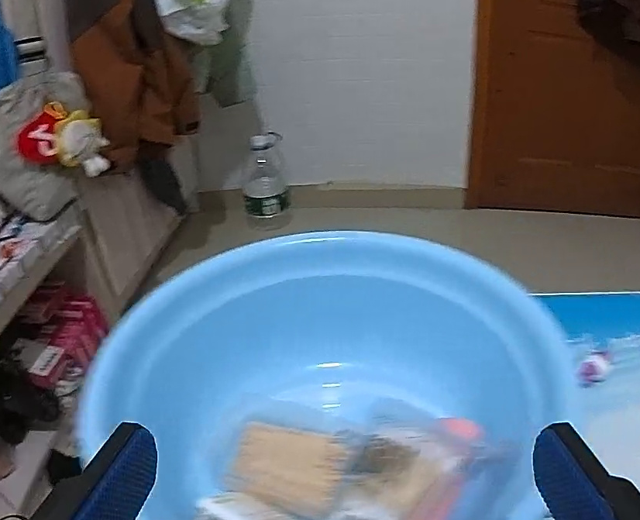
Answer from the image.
How far from the camera would you say the spot at pixel column 175, row 193 is?
Roughly 139.6 centimeters from the viewpoint.
Let me know the depth of the spot at pixel column 188, row 383.
Close to 29.6 centimeters.
Which of the spot at pixel column 490, row 130 or the spot at pixel column 413, row 280 is the shorter distance from the camera?
the spot at pixel column 413, row 280
